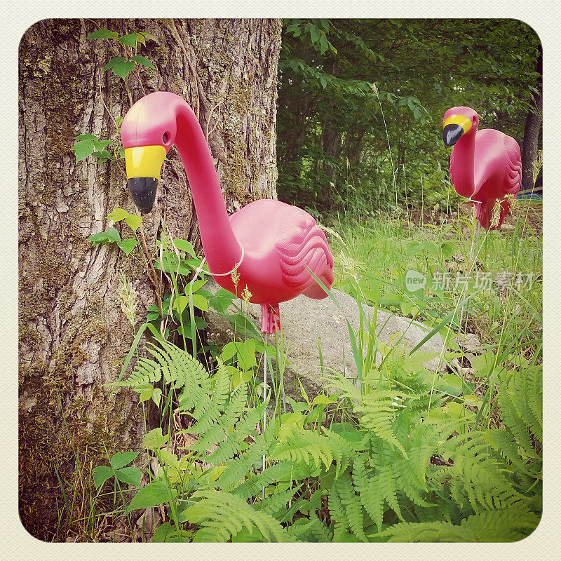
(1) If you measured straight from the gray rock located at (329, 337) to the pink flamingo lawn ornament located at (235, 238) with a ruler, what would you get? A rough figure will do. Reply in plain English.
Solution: The distance separating the gray rock located at (329, 337) and the pink flamingo lawn ornament located at (235, 238) is roughly 0.3 m.
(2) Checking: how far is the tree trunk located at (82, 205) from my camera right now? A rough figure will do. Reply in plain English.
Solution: The tree trunk located at (82, 205) lies at roughly 1.6 m from the camera.
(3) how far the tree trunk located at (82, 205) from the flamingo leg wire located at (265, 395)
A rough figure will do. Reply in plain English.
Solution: The Euclidean distance from the tree trunk located at (82, 205) to the flamingo leg wire located at (265, 395) measures 0.5 m.
